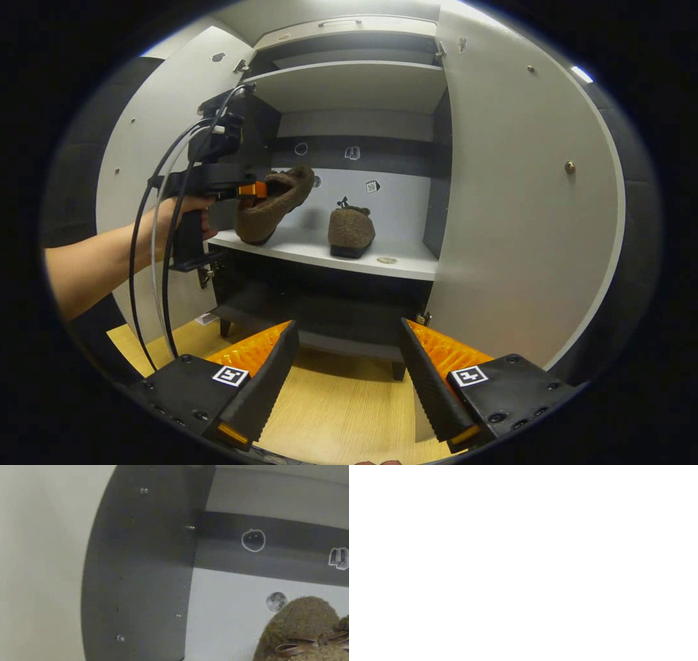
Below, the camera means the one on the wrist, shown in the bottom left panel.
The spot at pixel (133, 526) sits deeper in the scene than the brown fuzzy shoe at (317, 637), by 8 centimeters.
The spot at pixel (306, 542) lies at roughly 32 centimeters from the camera.
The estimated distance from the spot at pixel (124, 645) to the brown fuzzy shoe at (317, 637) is 18 centimeters.
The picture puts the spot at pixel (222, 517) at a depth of 38 centimeters.
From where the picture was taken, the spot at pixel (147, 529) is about 22 centimeters away.
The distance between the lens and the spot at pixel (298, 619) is 14 centimeters.
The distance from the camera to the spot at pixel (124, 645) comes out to 20 centimeters.
